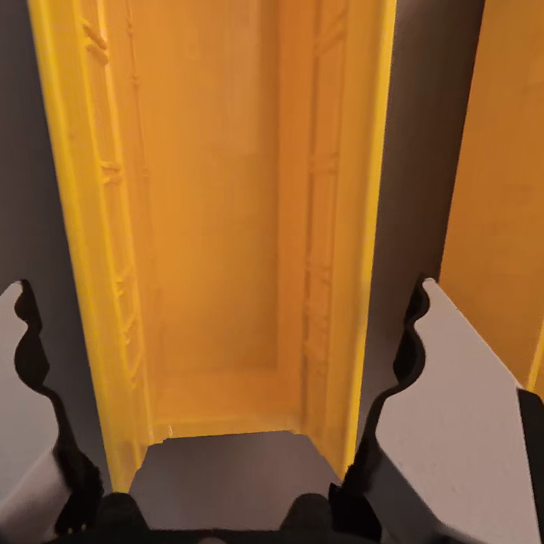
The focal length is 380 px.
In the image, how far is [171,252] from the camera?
0.758 ft

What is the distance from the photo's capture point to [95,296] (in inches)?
5.22

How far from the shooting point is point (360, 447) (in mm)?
76

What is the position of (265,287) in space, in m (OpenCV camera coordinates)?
(-0.006, 0.011, 0.247)

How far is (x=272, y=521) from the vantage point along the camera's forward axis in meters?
0.329

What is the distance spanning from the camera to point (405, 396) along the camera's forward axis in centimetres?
8.1

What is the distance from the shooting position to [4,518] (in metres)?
0.052

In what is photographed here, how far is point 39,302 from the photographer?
0.801 ft

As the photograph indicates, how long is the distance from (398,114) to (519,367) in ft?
0.539

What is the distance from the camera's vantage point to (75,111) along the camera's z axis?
12.3 cm

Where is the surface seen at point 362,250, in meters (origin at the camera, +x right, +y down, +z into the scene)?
(0.033, -0.008, 0.148)

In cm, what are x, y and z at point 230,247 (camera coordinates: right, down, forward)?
(-2.8, -1.5, 23.8)

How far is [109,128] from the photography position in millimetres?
157

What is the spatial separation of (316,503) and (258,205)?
0.193 meters
